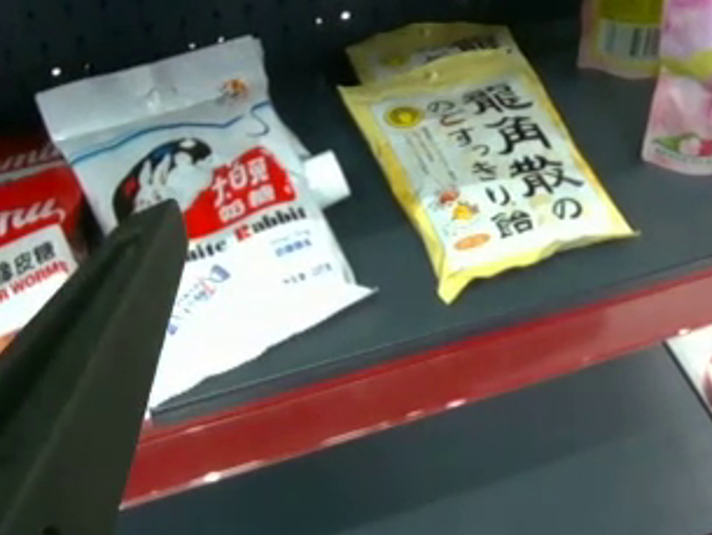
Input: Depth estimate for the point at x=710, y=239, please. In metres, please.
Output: Roughly 0.466 metres from the viewpoint.
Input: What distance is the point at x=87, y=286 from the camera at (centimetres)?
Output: Somewhere near 10.8 centimetres.
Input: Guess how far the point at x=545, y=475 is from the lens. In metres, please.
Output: I'd estimate 0.768 metres.
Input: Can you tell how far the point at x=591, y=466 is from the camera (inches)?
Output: Somewhere near 30.3 inches.
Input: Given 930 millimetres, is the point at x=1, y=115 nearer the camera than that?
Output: yes
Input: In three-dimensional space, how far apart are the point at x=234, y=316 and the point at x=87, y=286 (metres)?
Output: Best guess: 0.314 metres.
